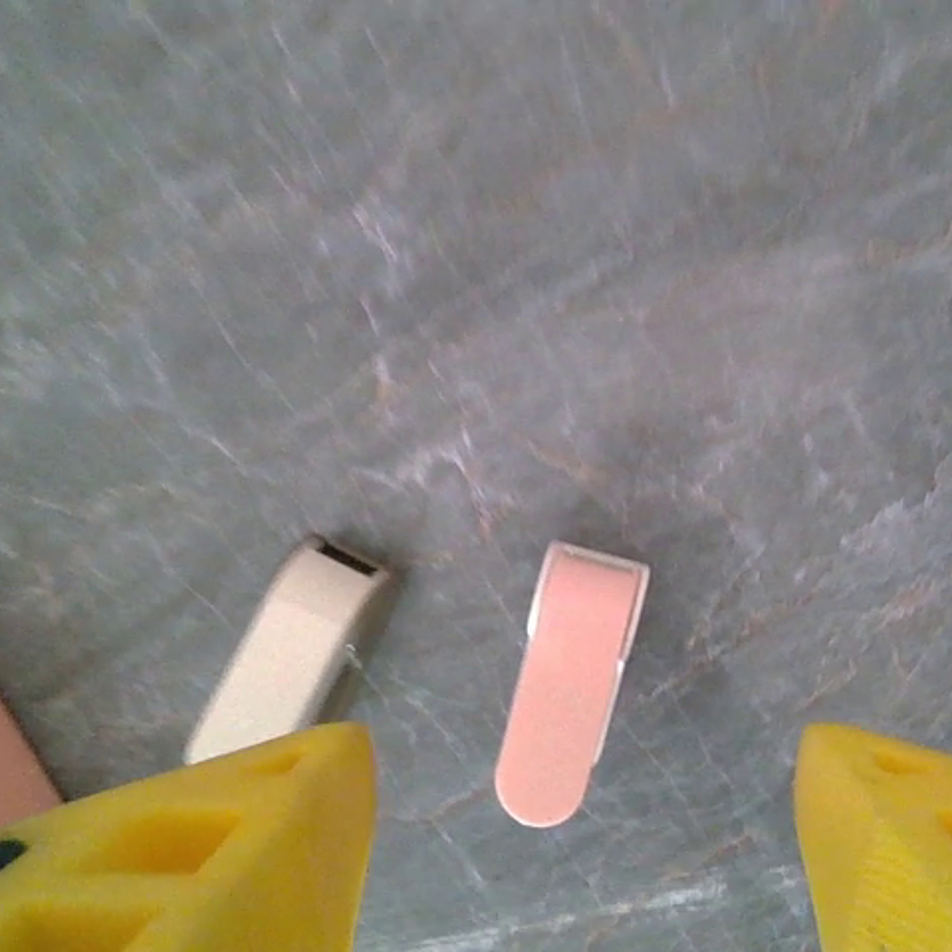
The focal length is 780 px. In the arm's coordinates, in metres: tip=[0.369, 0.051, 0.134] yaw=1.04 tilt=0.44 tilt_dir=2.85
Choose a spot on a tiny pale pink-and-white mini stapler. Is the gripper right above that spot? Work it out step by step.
Tiny pale pink-and-white mini stapler: pixel (590, 594)
Where the gripper would land: (628, 602)
Gap right in the image ≈ -0.010 m
Gap up in the image ≈ 0.002 m
Image right, in the arm's axes = (cos(yaw), sin(yaw)) = (cos(1.04), sin(1.04)) = (0.506, 0.862)
Image up, in the arm's axes = (-sin(yaw), cos(yaw)) = (-0.862, 0.506)
Move = gap right × image right + gap up × image up = -0.010 × (0.506, 0.862) + 0.002 × (-0.862, 0.506) = (-0.007, -0.008) m
Target = tip + move = (0.369, 0.051) + (-0.007, -0.008) = (0.362, 0.043) m
Length of the move = √((-0.007)² + (-0.008)²) = 0.011 m
Lined up (within 0.02 m)? 0.011 < 0.02, so yes
